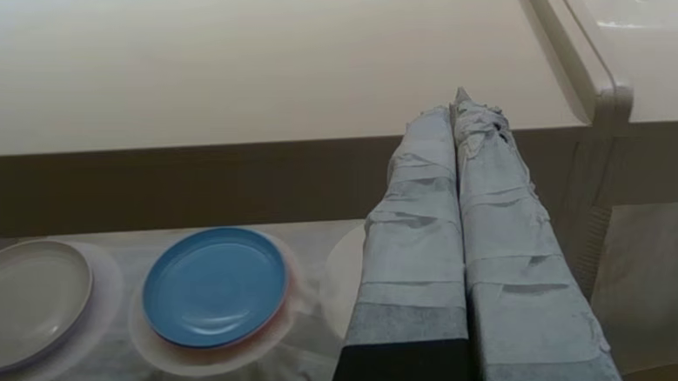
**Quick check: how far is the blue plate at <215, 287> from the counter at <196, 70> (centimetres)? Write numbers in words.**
Forty-two centimetres.

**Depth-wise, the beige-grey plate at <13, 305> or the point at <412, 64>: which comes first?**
The point at <412, 64>.

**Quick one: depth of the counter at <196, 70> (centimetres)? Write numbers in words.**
Forty-eight centimetres.

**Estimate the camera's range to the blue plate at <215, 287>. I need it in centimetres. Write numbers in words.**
Eighty-two centimetres.

